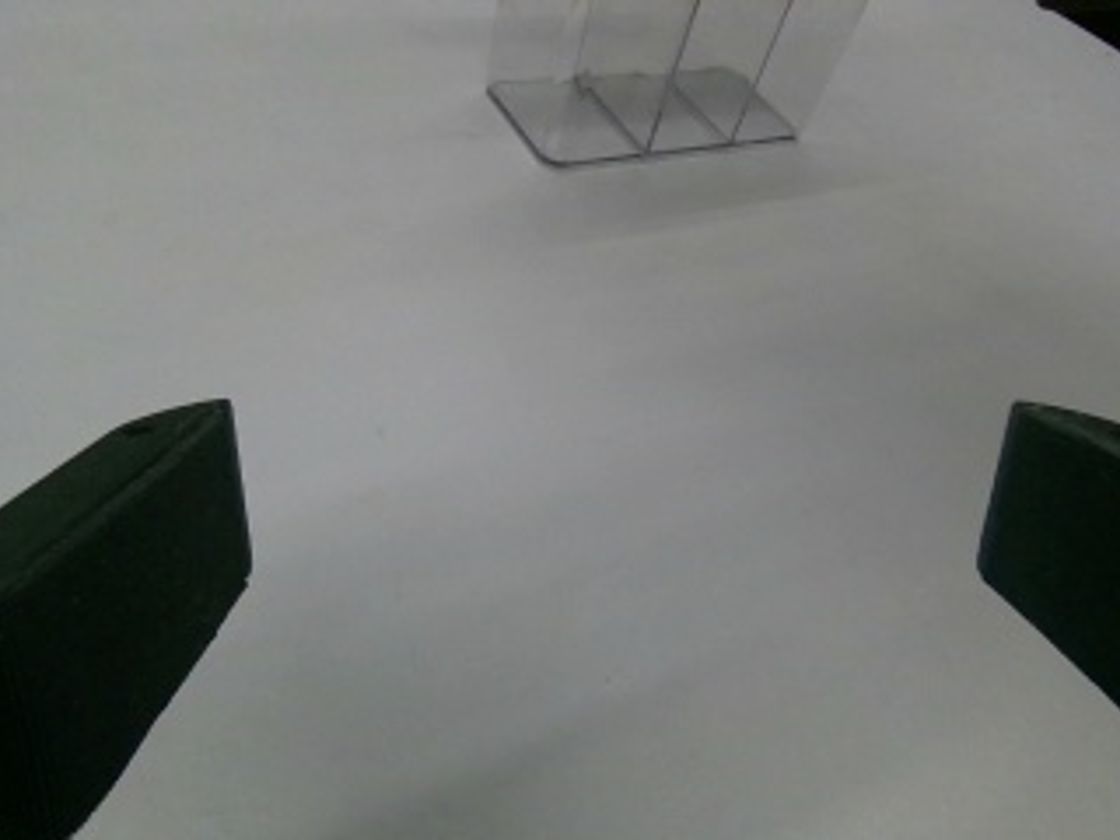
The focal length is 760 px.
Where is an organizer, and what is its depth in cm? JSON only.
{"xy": [631, 78], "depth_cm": 26.2}
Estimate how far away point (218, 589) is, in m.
0.085
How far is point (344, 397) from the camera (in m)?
0.193
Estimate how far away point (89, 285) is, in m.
0.198
